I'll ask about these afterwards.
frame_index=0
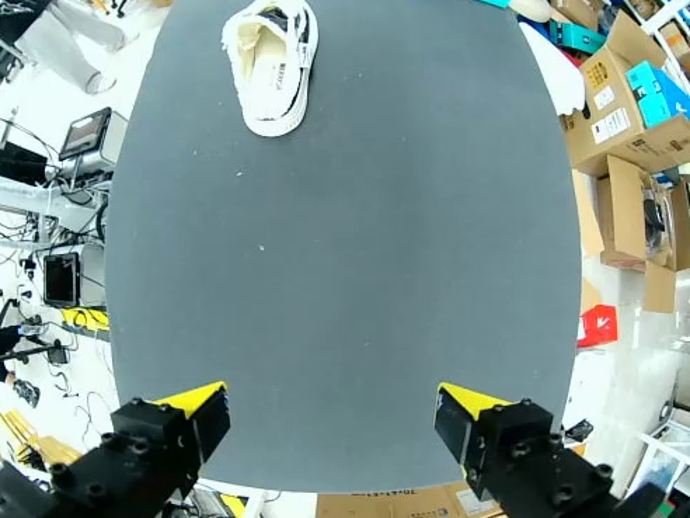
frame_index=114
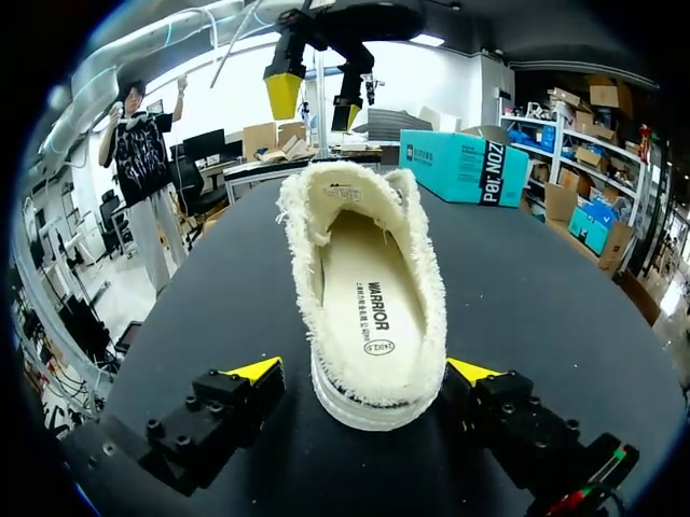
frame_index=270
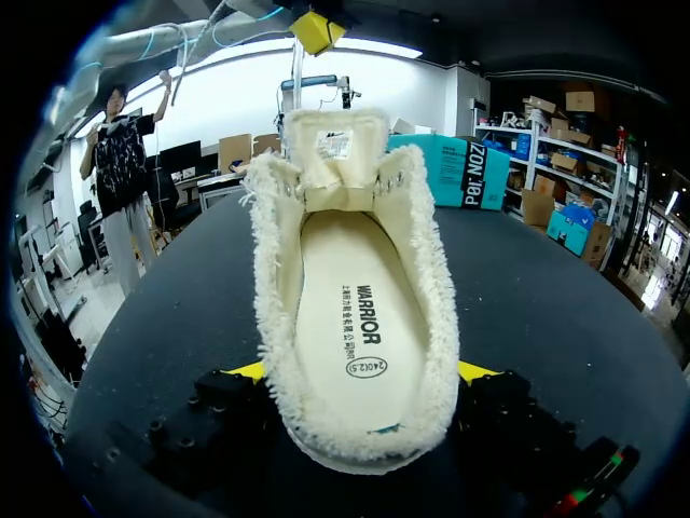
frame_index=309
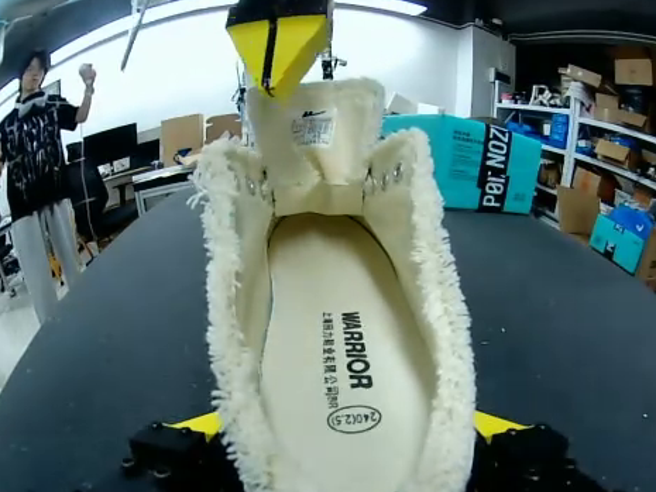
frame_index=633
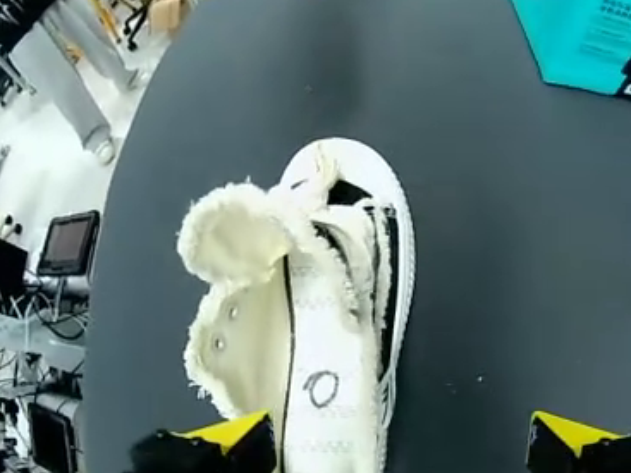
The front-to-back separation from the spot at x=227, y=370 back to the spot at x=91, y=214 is 75.4 cm.
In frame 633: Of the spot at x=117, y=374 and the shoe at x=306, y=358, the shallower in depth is the shoe at x=306, y=358.
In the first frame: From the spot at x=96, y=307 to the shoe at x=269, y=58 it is 119.7 cm.
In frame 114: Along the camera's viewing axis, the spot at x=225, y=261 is 24.7 cm out.
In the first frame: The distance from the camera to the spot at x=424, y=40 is 35.6 cm.
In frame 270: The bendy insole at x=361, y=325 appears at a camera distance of 10.3 cm.
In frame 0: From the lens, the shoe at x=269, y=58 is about 32.3 cm away.
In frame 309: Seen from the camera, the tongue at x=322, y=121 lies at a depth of 14.0 cm.
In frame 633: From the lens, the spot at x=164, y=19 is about 146.7 cm away.
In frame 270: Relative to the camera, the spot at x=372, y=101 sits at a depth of 250.1 cm.
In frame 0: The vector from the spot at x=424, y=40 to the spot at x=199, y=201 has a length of 40.9 cm.
